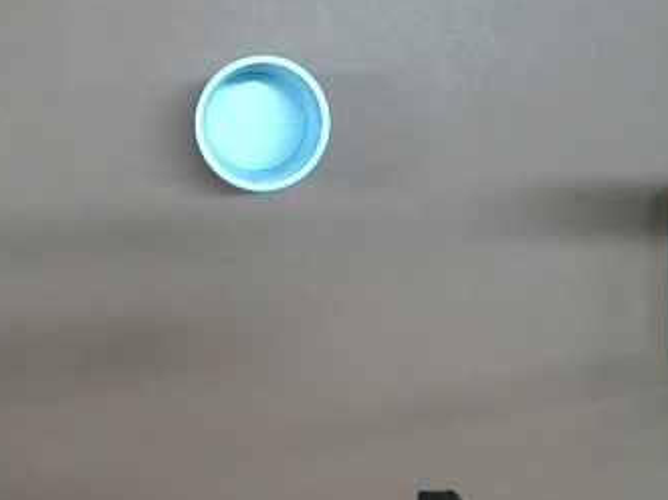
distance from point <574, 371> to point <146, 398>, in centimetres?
~35.5 cm

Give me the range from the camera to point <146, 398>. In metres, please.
~0.638 m

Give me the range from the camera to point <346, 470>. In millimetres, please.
~670 mm

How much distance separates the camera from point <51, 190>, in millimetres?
~599 mm

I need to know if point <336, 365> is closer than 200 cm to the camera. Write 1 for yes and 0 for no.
1

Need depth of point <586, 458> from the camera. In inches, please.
~27.2 in

